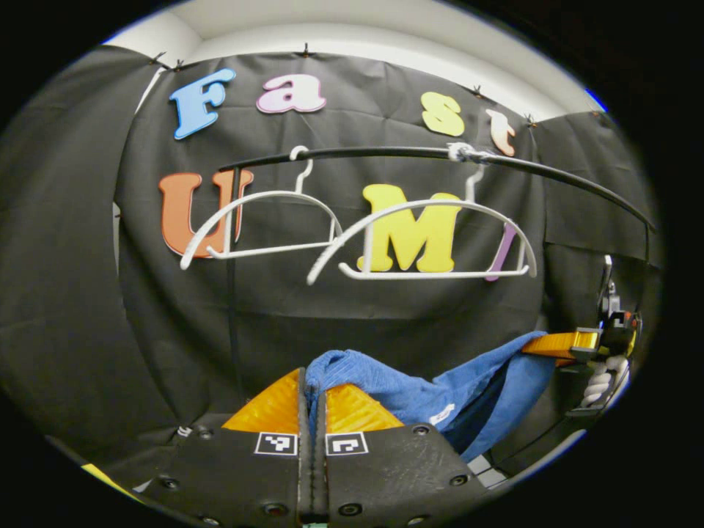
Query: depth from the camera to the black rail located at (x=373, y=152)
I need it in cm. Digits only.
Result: 27.1
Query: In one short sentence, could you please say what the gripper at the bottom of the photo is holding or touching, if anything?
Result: It is gripping a piece of blue fabric.
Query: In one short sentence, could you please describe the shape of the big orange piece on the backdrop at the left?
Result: It is shaped like the letter U.
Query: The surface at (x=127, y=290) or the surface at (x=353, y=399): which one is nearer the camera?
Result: surface at (x=353, y=399)
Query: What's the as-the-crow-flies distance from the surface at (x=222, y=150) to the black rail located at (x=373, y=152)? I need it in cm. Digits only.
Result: 50.7
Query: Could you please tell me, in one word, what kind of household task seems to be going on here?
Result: Laundry
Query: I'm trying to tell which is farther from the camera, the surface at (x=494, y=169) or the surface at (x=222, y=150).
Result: surface at (x=494, y=169)
